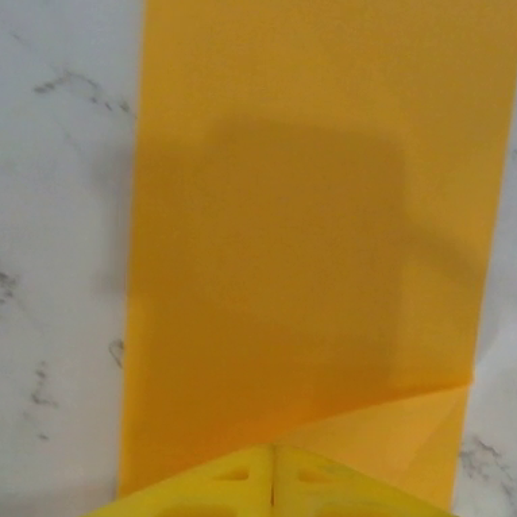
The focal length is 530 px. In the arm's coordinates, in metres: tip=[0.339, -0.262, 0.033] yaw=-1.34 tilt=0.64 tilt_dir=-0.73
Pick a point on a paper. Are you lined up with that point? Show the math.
Paper: pixel (311, 220)
Going straight down, the gripper lands at: (224, 436)
Gap right in the picture ≈ 0.021 m
Gap up in the picture ≈ 0.045 m
Picture right, in the arm's axes = (cos(yaw), sin(yaw)) = (cos(-1.34), sin(-1.34)) = (0.229, -0.973)
Picture up, in the arm's axes = (-sin(yaw), cos(yaw)) = (0.973, 0.229)
Move = gap right × picture right + gap up × picture up = 0.021 × (0.229, -0.973) + 0.045 × (0.973, 0.229) = (0.049, -0.010) m
New position = tip + move = (0.339, -0.262) + (0.049, -0.010) = (0.388, -0.272) m
Length of the move = √(0.049² + (-0.010)²) = 0.050 m
Lined up (within 0.02 m)? 0.050 ≥ 0.02, so no
